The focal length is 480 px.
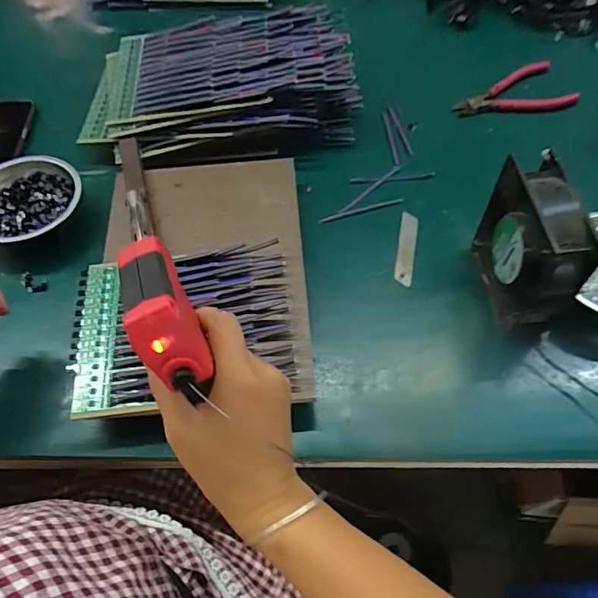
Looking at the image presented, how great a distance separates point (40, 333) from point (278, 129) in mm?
350

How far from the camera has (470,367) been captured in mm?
444

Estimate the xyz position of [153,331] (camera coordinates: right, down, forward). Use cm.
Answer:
(-7.1, 1.7, 23.1)

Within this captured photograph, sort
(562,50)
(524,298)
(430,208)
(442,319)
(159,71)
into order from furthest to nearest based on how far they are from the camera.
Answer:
(562,50), (159,71), (430,208), (442,319), (524,298)

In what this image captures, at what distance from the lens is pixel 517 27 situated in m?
0.700

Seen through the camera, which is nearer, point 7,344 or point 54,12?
point 7,344

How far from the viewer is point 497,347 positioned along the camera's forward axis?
0.453 m

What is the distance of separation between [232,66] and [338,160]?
6.43 inches

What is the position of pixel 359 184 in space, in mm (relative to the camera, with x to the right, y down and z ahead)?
(72, -132, 592)

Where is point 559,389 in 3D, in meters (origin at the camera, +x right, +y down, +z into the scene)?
(0.232, 0.083, 0.420)

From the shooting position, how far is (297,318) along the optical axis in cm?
44.4

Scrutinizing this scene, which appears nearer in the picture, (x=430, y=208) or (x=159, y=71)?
(x=430, y=208)

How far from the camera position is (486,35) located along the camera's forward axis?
698 mm

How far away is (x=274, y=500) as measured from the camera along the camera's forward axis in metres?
0.254

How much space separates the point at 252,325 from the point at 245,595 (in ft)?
0.775

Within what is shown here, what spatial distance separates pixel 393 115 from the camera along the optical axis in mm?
638

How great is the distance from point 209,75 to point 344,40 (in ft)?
0.532

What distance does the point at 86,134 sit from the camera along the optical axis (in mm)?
609

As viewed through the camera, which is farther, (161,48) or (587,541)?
(587,541)

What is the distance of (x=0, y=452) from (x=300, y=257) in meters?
0.325

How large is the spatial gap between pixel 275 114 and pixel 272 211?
0.139 metres

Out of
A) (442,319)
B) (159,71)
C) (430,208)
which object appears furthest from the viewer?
(159,71)

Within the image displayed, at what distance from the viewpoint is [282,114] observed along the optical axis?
585 millimetres
